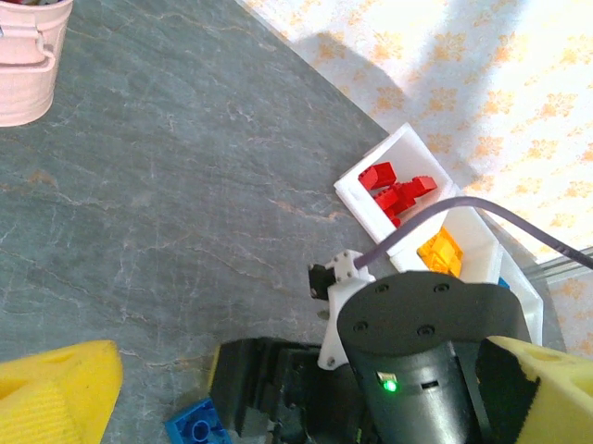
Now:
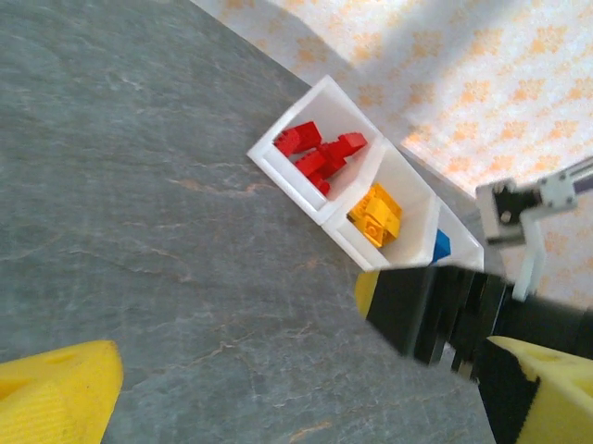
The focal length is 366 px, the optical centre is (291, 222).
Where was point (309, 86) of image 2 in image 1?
[383, 130]
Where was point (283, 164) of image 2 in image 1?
[364, 197]
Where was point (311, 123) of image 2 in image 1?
[388, 164]
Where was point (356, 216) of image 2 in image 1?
[423, 253]
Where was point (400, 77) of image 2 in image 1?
[470, 129]
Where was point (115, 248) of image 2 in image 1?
[227, 251]
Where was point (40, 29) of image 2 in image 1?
[184, 68]
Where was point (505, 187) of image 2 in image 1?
moved
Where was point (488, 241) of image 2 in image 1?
moved
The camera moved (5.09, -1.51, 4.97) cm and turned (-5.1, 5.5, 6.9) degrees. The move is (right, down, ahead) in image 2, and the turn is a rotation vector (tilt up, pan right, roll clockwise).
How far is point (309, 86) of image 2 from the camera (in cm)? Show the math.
Same point in image 1: (383, 130)
Lens distortion: small
Without the rotation = (383, 130) rotated by (5.1, -5.5, -6.9) degrees = (335, 88)
Shift in x = 335 − 309 = 26 px
Pixels from centre = 335 − 291 = 44 px
Depth = (focal length × move right − pixels from centre × move ahead) / shift = (366 × 5.09 − 44 × 4.97) / 26 = (1862.94 − 218.68) / 26 = 1644.26 / 26 = 63.2 cm
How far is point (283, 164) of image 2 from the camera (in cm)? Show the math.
Same point in image 1: (364, 197)
Lens distortion: small
Without the rotation = (364, 197) rotated by (5.1, -5.5, -6.9) degrees = (323, 158)
Shift in x = 323 − 283 = 40 px
Pixels from centre = 323 − 291 = 32 px
Depth = (focal length × move right − pixels from centre × move ahead) / shift = (366 × 5.09 − 32 × 4.97) / 40 = (1862.94 − 159.04) / 40 = 1703.9 / 40 = 42.6 cm
